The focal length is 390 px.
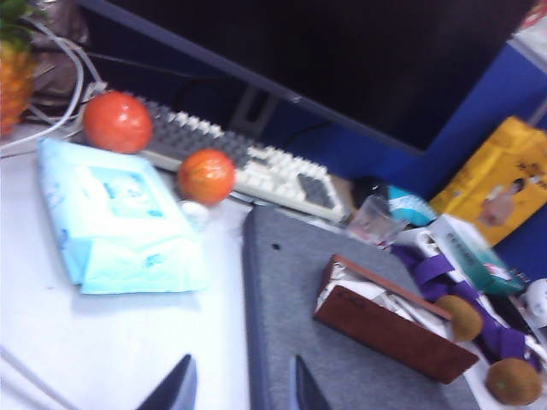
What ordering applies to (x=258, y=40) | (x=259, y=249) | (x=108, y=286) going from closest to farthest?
(x=108, y=286) < (x=259, y=249) < (x=258, y=40)

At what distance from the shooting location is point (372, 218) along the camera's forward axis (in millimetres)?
647

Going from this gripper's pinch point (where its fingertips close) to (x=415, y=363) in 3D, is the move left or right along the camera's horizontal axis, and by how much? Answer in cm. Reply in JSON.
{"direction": "right", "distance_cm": 15.5}

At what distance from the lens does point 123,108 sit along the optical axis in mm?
457

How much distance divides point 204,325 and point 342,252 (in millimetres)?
254

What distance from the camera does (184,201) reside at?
1.669 ft

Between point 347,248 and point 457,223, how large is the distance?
0.270 m

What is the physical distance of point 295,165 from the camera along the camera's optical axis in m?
0.727

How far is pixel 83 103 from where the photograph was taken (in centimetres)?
53.8

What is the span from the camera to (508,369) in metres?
0.507

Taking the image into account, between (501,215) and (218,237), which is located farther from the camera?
(501,215)

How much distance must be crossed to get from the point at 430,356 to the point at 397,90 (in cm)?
41.6

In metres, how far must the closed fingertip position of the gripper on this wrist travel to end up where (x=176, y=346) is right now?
0.267

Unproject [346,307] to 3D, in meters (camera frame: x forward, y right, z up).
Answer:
(0.403, 0.068, -0.106)

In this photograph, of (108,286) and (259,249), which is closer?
(108,286)

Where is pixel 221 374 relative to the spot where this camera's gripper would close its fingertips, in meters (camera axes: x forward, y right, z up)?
(0.240, -0.041, -0.107)

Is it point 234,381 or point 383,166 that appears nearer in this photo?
point 234,381

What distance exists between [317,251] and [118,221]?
0.267m

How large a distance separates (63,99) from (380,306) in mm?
485

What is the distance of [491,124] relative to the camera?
90.1cm

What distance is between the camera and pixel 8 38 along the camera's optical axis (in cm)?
38.7

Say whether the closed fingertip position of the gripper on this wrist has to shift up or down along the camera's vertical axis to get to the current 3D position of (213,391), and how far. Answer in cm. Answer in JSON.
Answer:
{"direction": "down", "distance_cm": 11.3}

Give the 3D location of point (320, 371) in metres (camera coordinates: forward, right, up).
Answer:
(0.365, 0.037, -0.156)

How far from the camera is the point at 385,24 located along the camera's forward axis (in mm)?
564

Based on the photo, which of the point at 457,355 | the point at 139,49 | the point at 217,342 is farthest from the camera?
the point at 139,49

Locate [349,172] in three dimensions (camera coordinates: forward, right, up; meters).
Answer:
(0.882, 0.156, 0.077)

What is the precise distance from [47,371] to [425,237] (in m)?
0.603
